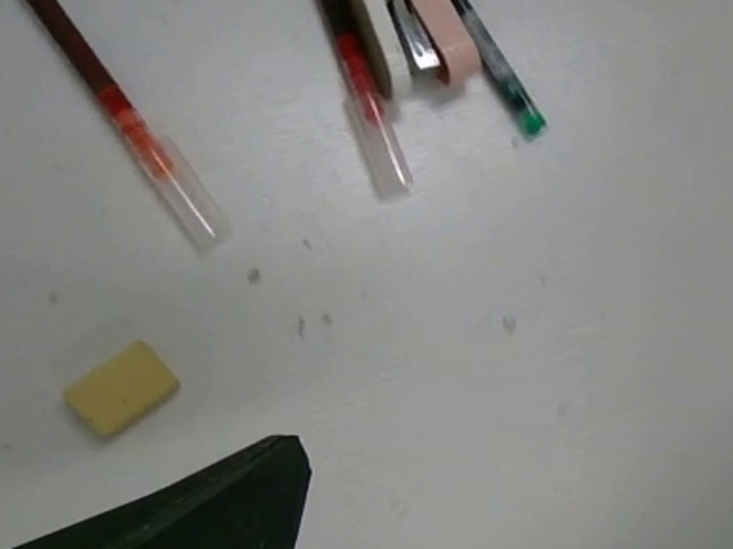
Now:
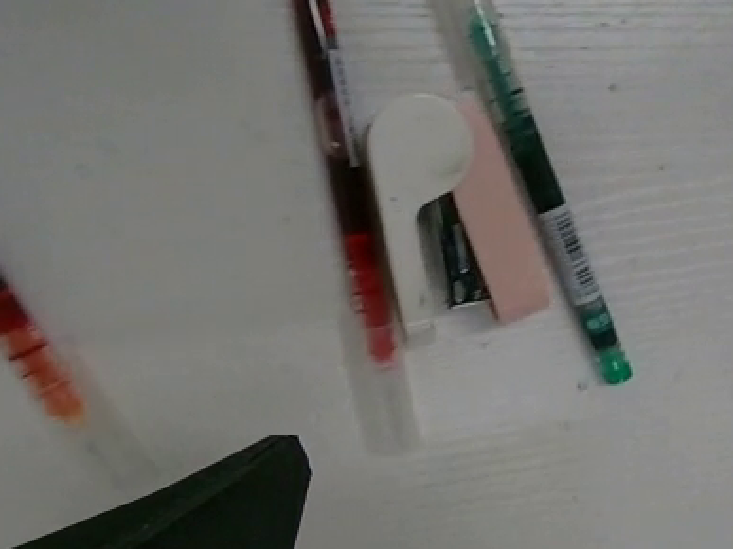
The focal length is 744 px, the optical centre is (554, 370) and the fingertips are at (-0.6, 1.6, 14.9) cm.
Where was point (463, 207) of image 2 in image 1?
out of view
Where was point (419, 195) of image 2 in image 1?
out of view
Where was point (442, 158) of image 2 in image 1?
out of view
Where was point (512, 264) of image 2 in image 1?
[452, 36]
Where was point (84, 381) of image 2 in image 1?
[169, 148]
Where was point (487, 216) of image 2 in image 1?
[429, 3]
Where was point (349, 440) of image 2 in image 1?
[363, 189]
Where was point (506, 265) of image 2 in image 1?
[449, 37]
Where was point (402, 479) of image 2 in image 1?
[405, 218]
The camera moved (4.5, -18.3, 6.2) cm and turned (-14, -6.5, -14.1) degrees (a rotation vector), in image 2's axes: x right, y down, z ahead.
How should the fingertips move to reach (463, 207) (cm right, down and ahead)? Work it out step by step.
Match in image 1: out of view, so can't triangulate
Depth ~ 19.3 cm
Right of the camera = (x - centre x) * depth / focal length = (463 - 554) * 19.3 / 744 = -2.4 cm
Down from the camera = (y - centre y) * depth / focal length = (207 - 370) * 19.3 / 744 = -4.2 cm
From the fingertips = (right, down, depth) - fingertips = (-2.4, -4.2, 19.3) - (-0.6, 1.6, 14.9) = (-1.8, -5.8, 4.4) cm
Would closing now pinch that exact spot? no
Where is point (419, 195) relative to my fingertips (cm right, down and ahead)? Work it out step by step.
Match in image 1: out of view, so can't triangulate
Depth ~ 18.6 cm
Right of the camera = (x - centre x) * depth / focal length = (419 - 554) * 18.6 / 744 = -3.4 cm
Down from the camera = (y - centre y) * depth / focal length = (195 - 370) * 18.6 / 744 = -4.4 cm
From the fingertips = (right, down, depth) - fingertips = (-3.4, -4.4, 18.6) - (-0.6, 1.6, 14.9) = (-2.8, -6.0, 3.7) cm
Would closing now pinch that exact spot? no
